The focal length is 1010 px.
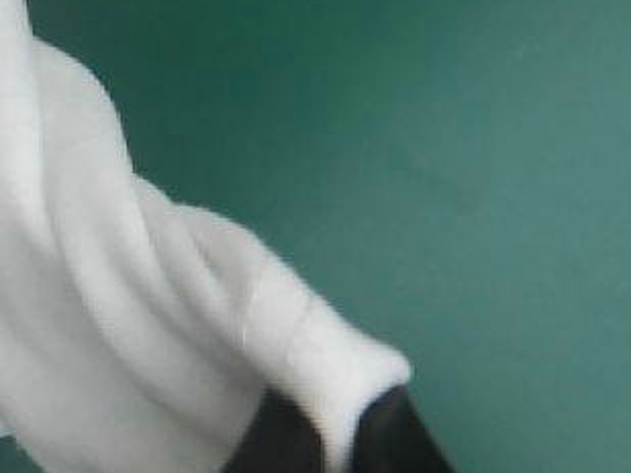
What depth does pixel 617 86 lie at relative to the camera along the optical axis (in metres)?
0.294

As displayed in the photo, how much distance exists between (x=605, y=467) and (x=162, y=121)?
0.523ft

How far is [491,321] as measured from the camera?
28.7 centimetres

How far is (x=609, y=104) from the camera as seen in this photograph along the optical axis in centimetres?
29.4

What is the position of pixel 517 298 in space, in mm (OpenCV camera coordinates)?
(57, 18, 288)

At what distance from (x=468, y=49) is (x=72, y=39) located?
0.119 m

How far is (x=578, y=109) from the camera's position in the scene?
0.294m

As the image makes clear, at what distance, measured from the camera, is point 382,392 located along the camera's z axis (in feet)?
0.373

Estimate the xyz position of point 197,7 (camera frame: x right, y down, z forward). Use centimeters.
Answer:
(-3.6, -6.9, 30.2)

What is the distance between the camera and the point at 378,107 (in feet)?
0.970

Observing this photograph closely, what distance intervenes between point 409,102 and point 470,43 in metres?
0.026

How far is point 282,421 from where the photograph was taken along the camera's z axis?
0.106m

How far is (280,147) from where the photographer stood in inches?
11.62

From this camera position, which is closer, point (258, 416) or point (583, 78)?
point (258, 416)

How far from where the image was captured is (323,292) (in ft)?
0.951

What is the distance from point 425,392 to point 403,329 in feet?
0.061

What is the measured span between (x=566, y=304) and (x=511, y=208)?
0.031m

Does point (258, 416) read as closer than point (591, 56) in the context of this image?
Yes

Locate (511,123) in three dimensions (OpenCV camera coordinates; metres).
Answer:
(0.057, -0.033, 0.294)

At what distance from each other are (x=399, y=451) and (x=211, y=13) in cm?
22.4
